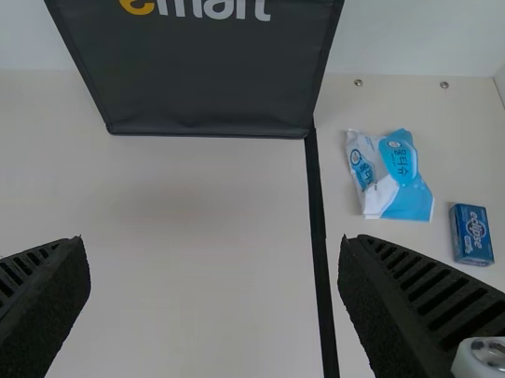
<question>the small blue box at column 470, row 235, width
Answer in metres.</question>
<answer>roughly 0.043 metres</answer>
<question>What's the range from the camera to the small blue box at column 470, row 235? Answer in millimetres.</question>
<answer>roughly 455 millimetres</answer>
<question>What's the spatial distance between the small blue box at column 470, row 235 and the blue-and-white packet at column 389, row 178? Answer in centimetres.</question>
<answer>roughly 13.0 centimetres</answer>
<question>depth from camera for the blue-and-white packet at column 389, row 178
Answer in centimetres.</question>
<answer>roughly 44.1 centimetres</answer>
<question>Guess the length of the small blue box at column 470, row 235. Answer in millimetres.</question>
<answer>roughly 81 millimetres</answer>
